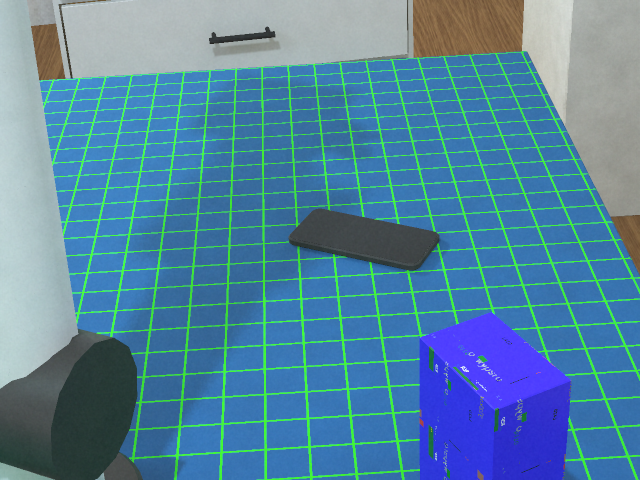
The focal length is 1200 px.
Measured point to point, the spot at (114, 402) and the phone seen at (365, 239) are 1.5 feet apart.
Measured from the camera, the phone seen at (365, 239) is 4.2 feet away.
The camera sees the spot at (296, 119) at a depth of 5.1 feet.
